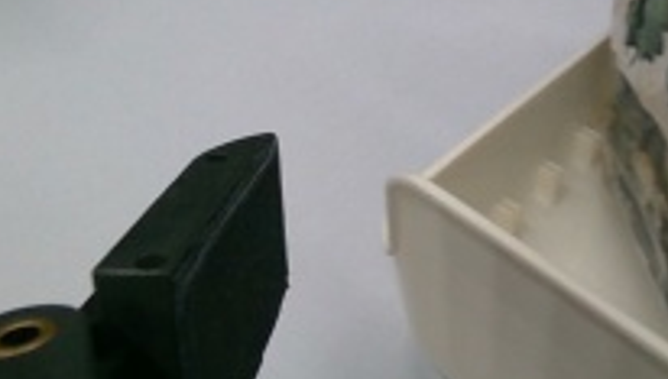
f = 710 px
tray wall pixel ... <539, 351>
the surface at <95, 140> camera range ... 31.9cm
